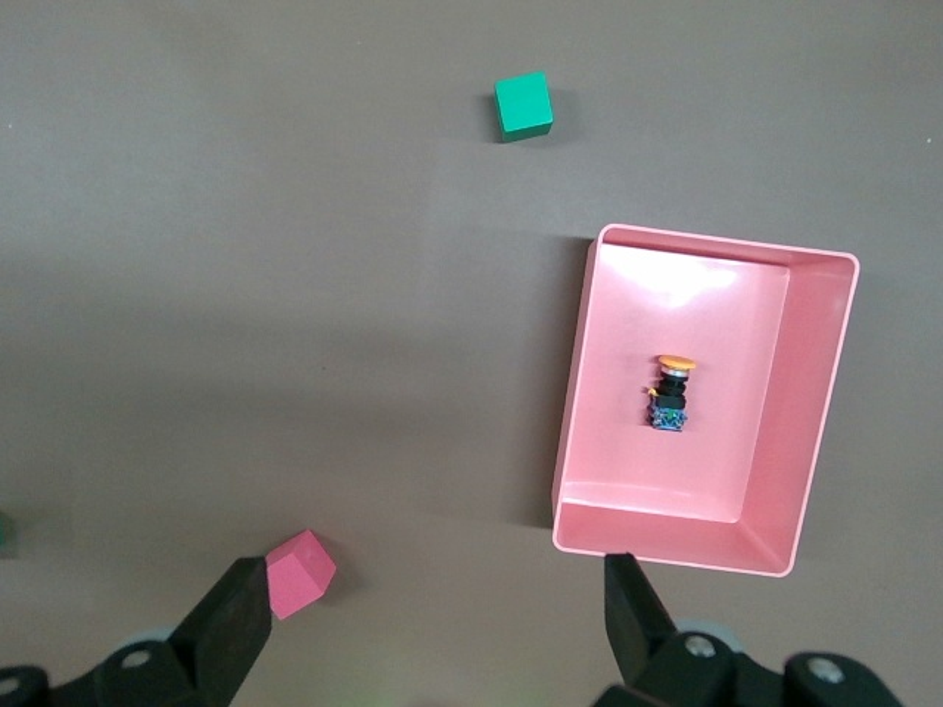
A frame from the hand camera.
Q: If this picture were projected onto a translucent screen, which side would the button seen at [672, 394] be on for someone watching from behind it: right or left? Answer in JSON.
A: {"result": "left"}
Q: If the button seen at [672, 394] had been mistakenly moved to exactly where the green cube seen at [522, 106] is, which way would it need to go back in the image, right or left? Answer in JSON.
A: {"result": "right"}
